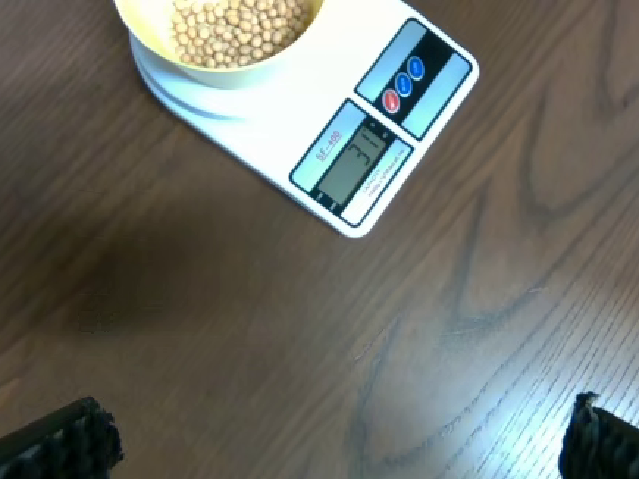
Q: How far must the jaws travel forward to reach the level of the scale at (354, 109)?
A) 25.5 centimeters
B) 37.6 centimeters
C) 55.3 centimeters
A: A)
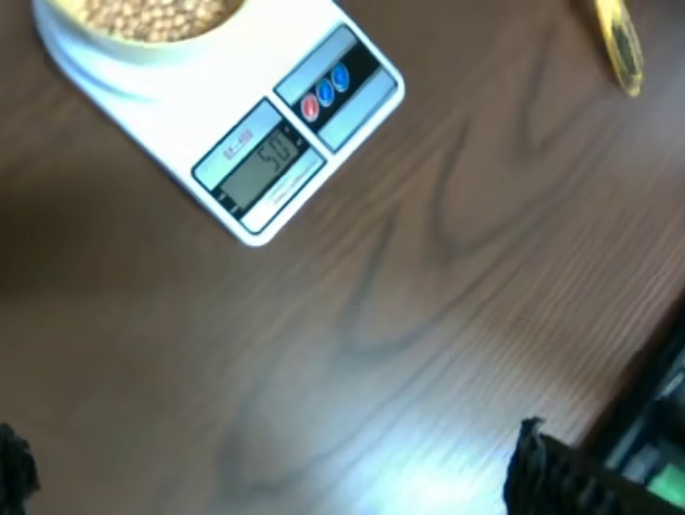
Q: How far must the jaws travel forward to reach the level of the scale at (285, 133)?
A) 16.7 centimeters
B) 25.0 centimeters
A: B)
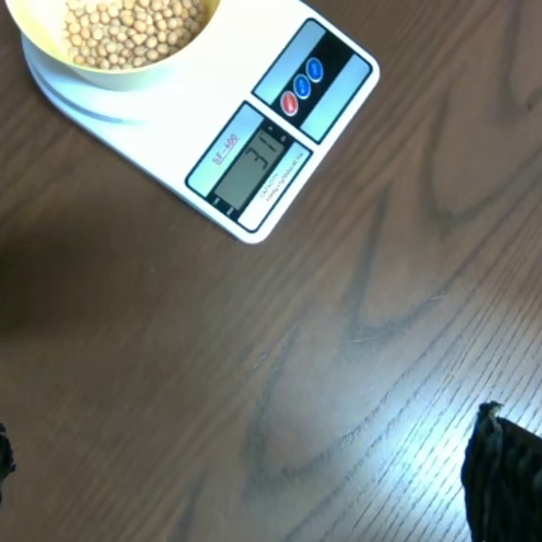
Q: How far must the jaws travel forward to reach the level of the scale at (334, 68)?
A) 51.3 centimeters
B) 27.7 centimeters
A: B)
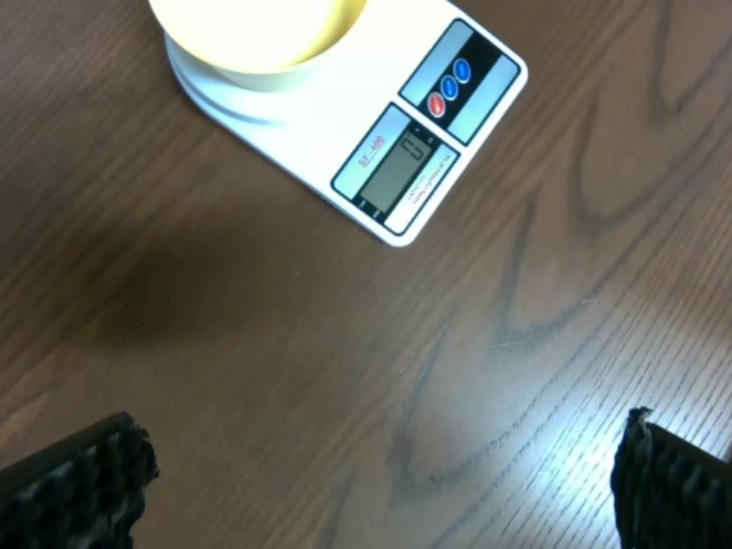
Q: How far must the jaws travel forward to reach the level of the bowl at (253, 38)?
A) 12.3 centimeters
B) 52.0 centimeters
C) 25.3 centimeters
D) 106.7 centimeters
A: C)
